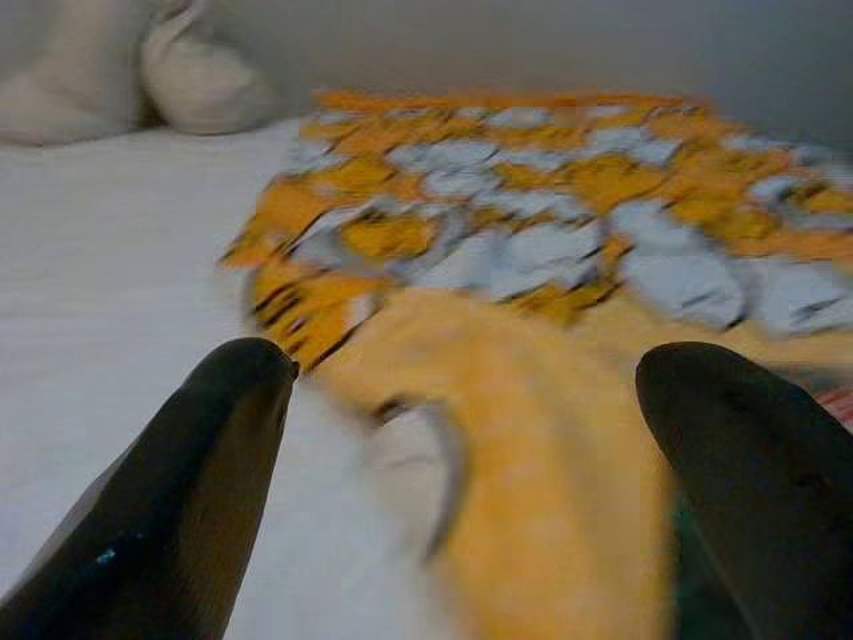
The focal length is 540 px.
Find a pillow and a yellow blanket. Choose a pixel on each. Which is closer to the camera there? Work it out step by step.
Pillow: at (203, 86), depth: about 90.0 cm
Yellow blanket: at (629, 220), depth: about 57.7 cm
Comparison: 57.7 < 90.0
Closer: yellow blanket
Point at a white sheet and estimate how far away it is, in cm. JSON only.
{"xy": [108, 367], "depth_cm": 38.8}
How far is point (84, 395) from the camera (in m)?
0.361
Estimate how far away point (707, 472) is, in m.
0.083
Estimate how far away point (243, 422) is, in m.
0.078
